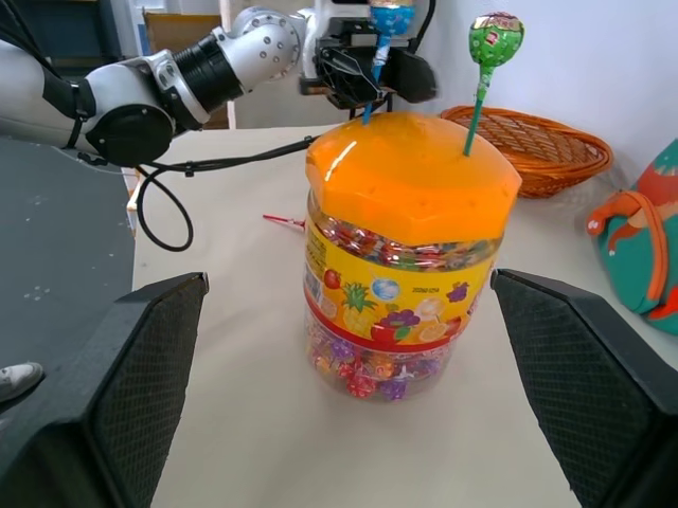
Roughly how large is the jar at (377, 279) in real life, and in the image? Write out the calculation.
Physical size ~ 22.2 cm
Opposite edges: (342, 390), (430, 118)
Apparent size = sqrt((430 - 342)**2 + (390 - 118)**2) = 286 px
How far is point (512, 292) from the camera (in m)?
0.093
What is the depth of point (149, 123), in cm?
33.1
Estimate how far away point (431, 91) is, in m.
0.282
